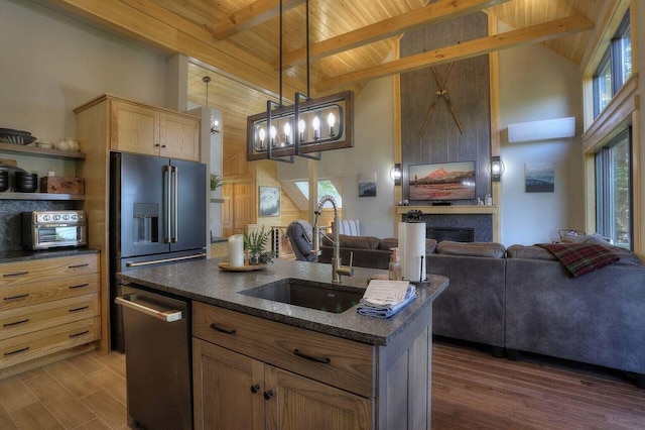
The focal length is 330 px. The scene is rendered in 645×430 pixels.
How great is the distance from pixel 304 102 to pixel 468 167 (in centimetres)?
509

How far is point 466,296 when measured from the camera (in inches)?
109

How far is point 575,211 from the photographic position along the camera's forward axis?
5.55 m

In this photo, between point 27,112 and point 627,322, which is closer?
point 627,322

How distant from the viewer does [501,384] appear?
2322mm

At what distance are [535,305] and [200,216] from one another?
3196 mm

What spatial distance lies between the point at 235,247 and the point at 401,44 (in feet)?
21.4

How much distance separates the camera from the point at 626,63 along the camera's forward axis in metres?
3.48

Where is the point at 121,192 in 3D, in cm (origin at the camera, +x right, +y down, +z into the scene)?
(-175, -20, 284)

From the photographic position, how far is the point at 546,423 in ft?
6.23

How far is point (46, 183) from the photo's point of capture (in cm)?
290

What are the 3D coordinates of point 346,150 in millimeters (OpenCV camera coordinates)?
(553, -1495, 7625)

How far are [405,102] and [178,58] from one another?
462cm

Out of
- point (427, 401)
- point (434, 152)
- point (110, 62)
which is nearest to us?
point (427, 401)

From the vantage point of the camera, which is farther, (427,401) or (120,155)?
(120,155)

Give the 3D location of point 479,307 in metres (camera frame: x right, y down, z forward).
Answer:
(1.31, 0.77, 2.73)

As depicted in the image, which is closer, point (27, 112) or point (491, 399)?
point (491, 399)

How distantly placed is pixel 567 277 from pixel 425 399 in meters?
1.68

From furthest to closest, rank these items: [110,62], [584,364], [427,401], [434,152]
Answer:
[434,152]
[110,62]
[584,364]
[427,401]

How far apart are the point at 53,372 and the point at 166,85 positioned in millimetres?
3176

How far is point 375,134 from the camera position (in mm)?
7277

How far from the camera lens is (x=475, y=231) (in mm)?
6156

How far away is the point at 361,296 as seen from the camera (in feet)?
5.07
